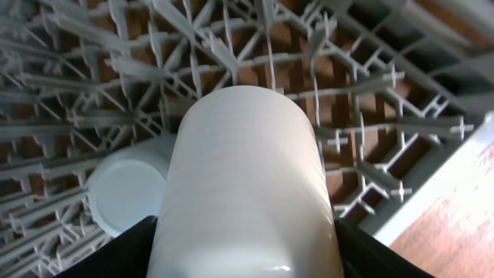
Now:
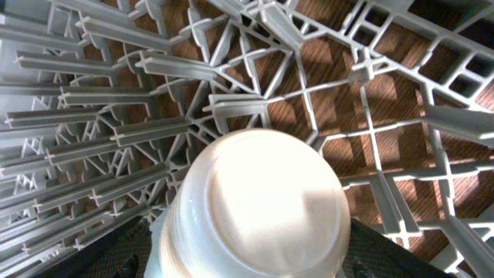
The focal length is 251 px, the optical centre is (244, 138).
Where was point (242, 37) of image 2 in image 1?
[225, 7]
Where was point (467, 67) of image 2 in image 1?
[377, 56]
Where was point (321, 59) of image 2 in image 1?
[283, 39]
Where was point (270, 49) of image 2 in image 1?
[246, 22]
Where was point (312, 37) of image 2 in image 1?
[280, 20]
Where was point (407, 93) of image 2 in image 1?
[340, 74]
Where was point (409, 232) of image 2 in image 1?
[341, 139]
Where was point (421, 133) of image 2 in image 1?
[346, 104]
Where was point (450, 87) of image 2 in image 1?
[367, 68]
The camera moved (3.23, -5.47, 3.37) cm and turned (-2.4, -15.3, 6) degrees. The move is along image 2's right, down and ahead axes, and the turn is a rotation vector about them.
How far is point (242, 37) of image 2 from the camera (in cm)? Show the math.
In image 1: (225, 7)
Lens distortion: small
With the camera's turn undone = (225, 7) rotated by (2.4, 15.3, -6) degrees = (278, -9)
Disparity in y = -9 - 37 = -46 px
Pixels from centre = -9 - 138 = -147 px
Depth = (focal length · move down - pixels from centre · move ahead) / disparity = (251 · (-5.47) - (-147) · 3.37) / (-46) = (-1372.97 - (-495.39)) / (-46) = -877.58 / (-46) = 19.1 cm
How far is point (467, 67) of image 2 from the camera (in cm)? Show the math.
In image 1: (377, 56)
Lens distortion: small
With the camera's turn undone = (377, 56) rotated by (2.4, 15.3, -6) degrees = (470, 5)
Disparity in y = 5 - 67 = -62 px
Pixels from centre = 5 - 138 = -133 px
Depth = (focal length · move down - pixels from centre · move ahead) / disparity = (251 · (-5.47) - (-133) · 3.37) / (-62) = (-1372.97 - (-448.21)) / (-62) = -924.76 / (-62) = 14.9 cm
